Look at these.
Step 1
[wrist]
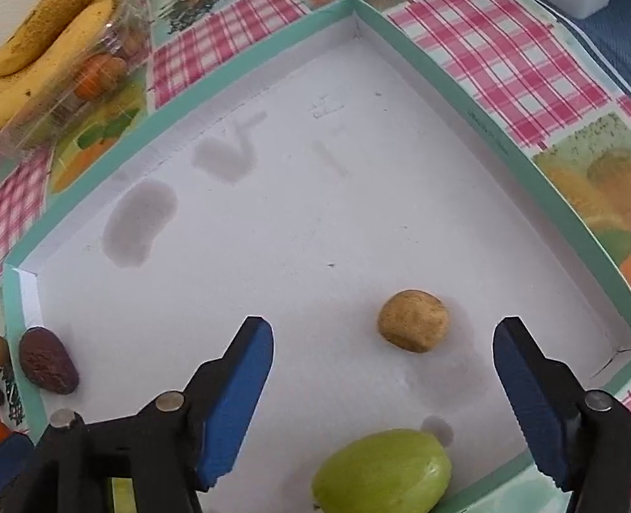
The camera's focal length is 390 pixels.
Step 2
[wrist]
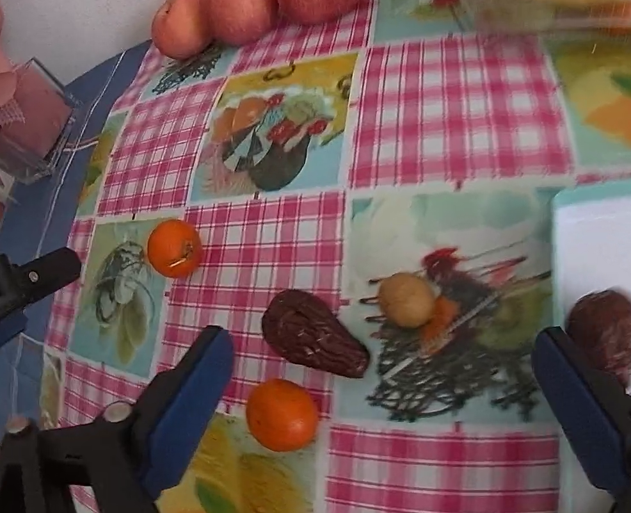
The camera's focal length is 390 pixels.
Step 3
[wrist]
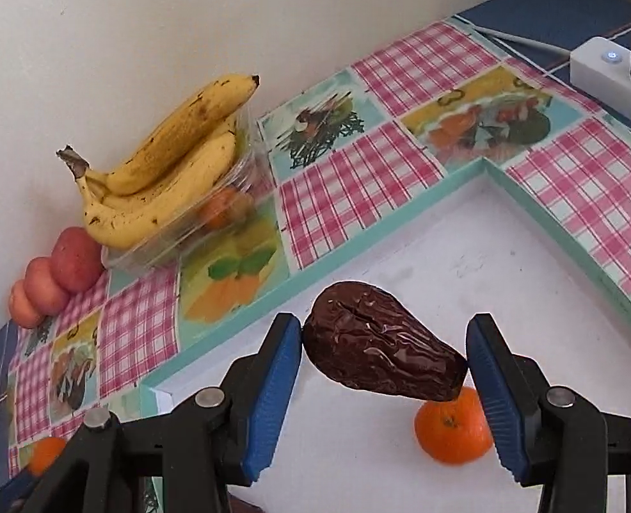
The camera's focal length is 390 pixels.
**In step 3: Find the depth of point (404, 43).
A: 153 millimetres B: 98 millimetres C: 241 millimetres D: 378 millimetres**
D

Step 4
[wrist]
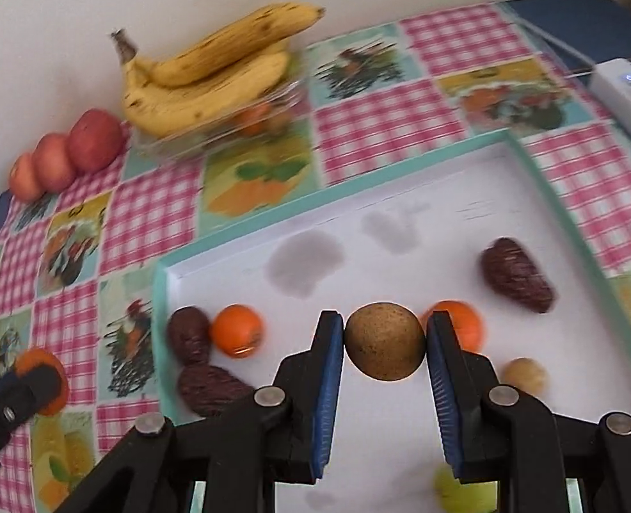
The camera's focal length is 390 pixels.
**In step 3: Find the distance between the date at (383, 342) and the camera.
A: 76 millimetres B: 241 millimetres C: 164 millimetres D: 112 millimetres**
D

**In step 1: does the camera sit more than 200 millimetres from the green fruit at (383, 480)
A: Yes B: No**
B

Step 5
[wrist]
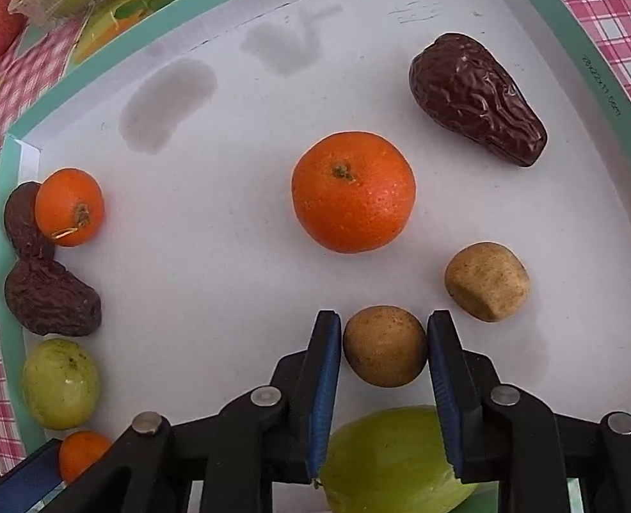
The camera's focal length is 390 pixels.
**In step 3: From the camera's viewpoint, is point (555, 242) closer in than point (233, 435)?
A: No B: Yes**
A

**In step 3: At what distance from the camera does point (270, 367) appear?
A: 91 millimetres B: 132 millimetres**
A

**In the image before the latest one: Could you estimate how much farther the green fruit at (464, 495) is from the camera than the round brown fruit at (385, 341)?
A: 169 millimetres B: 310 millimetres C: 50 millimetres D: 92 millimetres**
C

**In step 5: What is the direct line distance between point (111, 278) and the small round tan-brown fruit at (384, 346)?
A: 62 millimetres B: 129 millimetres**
B

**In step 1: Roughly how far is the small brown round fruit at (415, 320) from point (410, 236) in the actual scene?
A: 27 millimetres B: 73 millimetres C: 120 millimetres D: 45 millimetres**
D

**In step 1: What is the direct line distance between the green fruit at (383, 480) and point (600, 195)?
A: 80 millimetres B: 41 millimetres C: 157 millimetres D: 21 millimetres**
C

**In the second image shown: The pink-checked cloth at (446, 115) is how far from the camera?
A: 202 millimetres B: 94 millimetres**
A

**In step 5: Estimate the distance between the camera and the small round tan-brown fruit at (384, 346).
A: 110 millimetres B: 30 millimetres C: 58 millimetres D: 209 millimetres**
A

